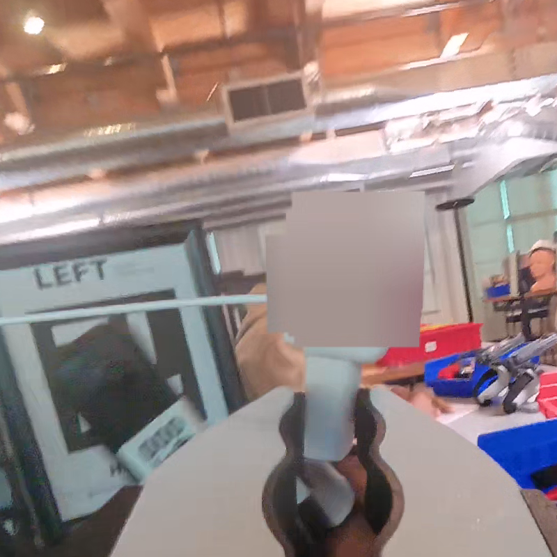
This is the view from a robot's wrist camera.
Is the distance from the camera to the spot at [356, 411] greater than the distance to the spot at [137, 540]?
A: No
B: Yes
B: Yes
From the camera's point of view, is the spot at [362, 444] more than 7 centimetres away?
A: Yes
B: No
A: Yes
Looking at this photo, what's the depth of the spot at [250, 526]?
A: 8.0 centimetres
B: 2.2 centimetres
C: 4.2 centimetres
A: 8.0 centimetres
